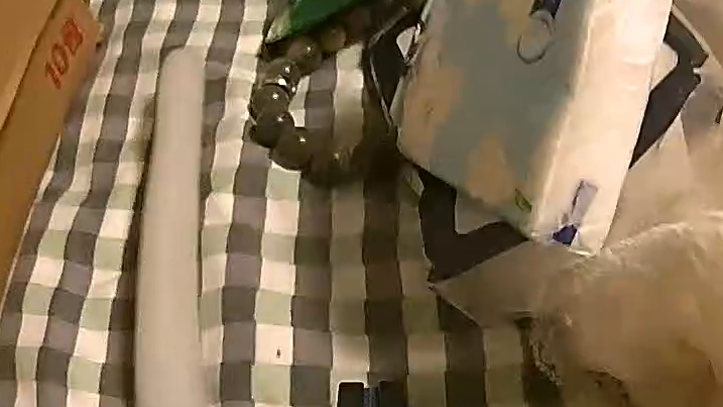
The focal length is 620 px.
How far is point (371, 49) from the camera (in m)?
0.20
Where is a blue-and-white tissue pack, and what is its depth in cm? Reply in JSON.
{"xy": [523, 95], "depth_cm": 11.0}
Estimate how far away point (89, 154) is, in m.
0.20
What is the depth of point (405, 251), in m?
0.17
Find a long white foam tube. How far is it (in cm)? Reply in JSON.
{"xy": [170, 382], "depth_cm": 14.3}
